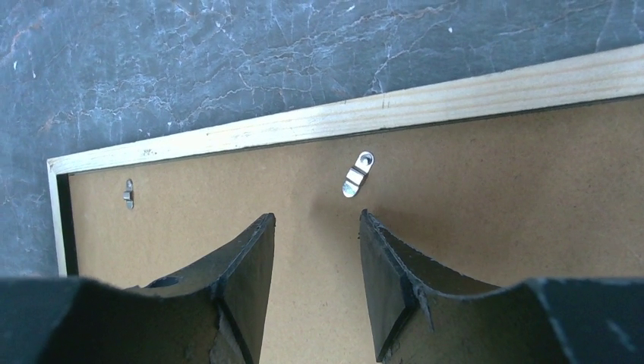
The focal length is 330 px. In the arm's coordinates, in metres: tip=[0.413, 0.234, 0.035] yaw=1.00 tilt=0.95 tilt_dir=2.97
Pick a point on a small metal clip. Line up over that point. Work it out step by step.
Small metal clip: pixel (358, 171)
Going straight down, the gripper lands at: (335, 214)
Offset right in the picture ≈ 0.013 m
Offset up in the picture ≈ 0.023 m
Picture right, in the arm's axes = (cos(yaw), sin(yaw)) = (cos(1.00), sin(1.00)) = (0.540, 0.841)
Picture up, in the arm's axes = (-sin(yaw), cos(yaw)) = (-0.841, 0.540)
Move = offset right * picture right + offset up * picture up = 0.013 * (0.540, 0.841) + 0.023 * (-0.841, 0.540) = (-0.012, 0.023) m
Target = tip + move = (0.413, 0.234) + (-0.012, 0.023) = (0.401, 0.257) m
Length of the move = sqrt((-0.012)^2 + 0.023^2) = 0.026 m
Lined up before moving (within 0.02 m)? 0.026 >= 0.02, so no
